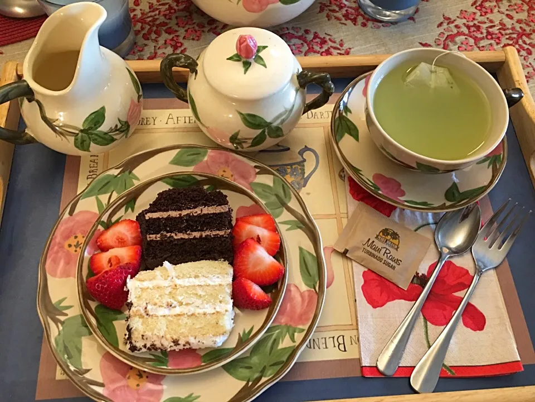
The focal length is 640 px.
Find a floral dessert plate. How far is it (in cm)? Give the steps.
Position in the image: (116, 321)
Edge pixels: (165, 175), (183, 373)
Size in pixels = sqrt((183 - 165)**2 + (373 - 175)**2) = 199 px
True size ~ 14.9 cm
Distance = focal length * true size / size in pixels = 640 * 14.9 / 199 = 47.9 cm
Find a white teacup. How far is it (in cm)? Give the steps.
Position in the image: (476, 75)
Edge pixels: (366, 119), (520, 99)
Size in pixels = sqrt((520 - 366)**2 + (119 - 99)**2) = 155 px
True size ~ 12.1 cm
Distance = focal length * true size / size in pixels = 640 * 12.1 / 155 = 50.0 cm
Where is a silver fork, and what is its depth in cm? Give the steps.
Position in the image: (484, 262)
Edge pixels: (417, 391), (516, 204)
Size in pixels = sqrt((516 - 417)**2 + (391 - 204)**2) = 212 px
True size ~ 16.9 cm
Distance = focal length * true size / size in pixels = 640 * 16.9 / 212 = 51.0 cm
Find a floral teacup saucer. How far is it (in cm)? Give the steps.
Position in the image: (397, 175)
Edge pixels: (330, 130), (481, 197)
Size in pixels = sqrt((481 - 330)**2 + (197 - 130)**2) = 165 px
True size ~ 13.4 cm
Distance = focal length * true size / size in pixels = 640 * 13.4 / 165 = 52.0 cm
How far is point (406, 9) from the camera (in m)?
0.647
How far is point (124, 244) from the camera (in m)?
0.499
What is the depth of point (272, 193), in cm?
52.4
